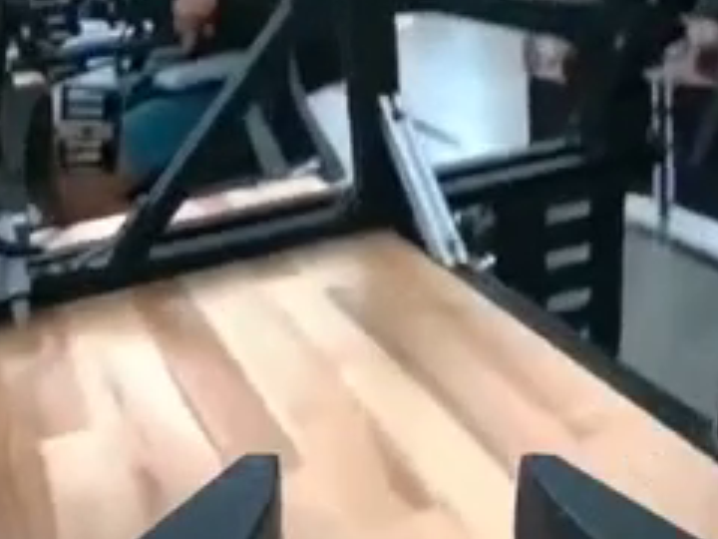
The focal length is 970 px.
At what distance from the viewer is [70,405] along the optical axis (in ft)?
1.945

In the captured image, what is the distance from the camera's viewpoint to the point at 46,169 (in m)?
0.564

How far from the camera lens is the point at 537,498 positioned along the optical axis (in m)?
0.097

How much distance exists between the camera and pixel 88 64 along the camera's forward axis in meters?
2.066

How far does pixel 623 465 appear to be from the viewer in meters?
0.487

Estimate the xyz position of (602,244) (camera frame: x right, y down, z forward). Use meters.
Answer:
(0.222, -0.022, 0.898)

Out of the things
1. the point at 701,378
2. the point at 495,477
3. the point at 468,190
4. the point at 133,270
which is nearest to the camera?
the point at 495,477

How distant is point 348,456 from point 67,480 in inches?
6.07

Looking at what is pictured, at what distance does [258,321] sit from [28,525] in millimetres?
241

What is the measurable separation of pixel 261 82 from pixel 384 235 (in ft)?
0.532

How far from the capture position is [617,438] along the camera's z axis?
1.674ft

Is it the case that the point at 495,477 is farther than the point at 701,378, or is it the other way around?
the point at 701,378

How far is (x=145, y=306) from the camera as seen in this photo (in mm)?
727

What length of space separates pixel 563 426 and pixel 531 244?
1.197 ft

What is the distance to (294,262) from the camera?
778 millimetres

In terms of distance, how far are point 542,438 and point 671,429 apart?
0.220ft

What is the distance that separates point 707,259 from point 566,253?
1919 mm

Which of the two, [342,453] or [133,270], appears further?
[133,270]

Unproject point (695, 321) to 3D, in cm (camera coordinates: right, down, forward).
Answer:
(79.6, 12.7, 232.3)

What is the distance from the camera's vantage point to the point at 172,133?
2.056 meters

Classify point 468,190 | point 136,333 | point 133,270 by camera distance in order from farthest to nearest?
point 468,190, point 133,270, point 136,333

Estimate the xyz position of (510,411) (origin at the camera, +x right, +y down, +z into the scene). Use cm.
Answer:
(8.4, 8.1, 54.5)

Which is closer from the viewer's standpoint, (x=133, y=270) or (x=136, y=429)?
(x=136, y=429)
